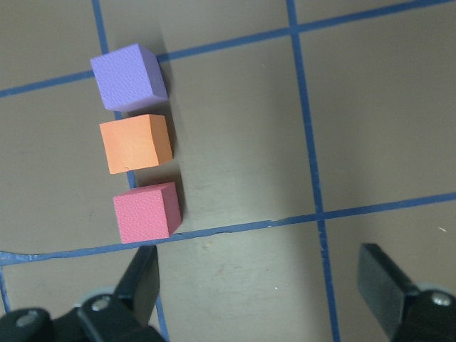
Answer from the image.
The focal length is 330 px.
the orange block located at (137, 140) axial distance ahead of gripper: 23.6 cm
Image vertical correction to aim the fingers at the purple block located at (127, 73): up
required vertical TCP shift to the orange block located at (137, 140), wrist frame: up 2.4 cm
the purple block located at (127, 73) depth estimate: 37.5 cm
